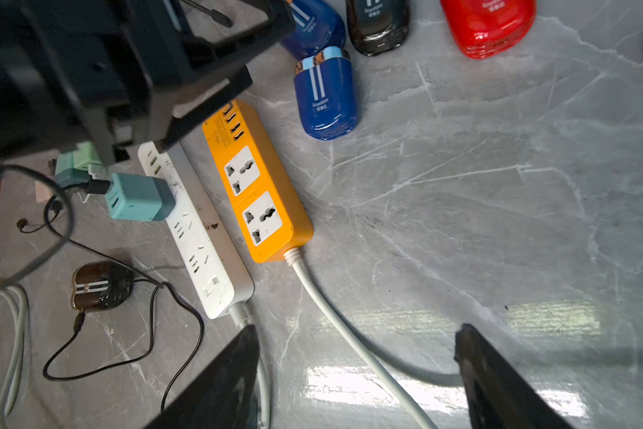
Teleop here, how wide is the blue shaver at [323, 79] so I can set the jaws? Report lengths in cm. ~5.3 cm
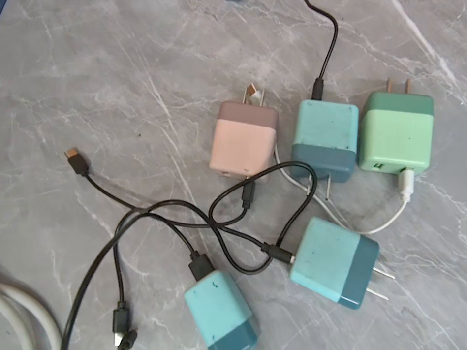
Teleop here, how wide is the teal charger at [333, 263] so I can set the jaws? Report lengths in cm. ~4.5 cm
